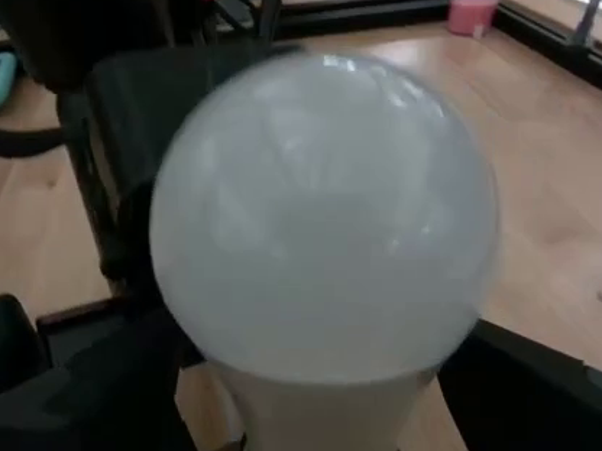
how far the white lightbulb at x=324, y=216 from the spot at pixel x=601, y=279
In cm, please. 26.4 cm.
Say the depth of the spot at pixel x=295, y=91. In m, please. 0.071 m.
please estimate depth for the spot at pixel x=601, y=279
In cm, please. 27.2 cm.
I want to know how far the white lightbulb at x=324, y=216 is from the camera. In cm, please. 6.4 cm.
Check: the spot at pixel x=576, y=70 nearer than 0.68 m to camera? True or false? True.
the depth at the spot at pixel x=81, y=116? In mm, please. 166 mm.
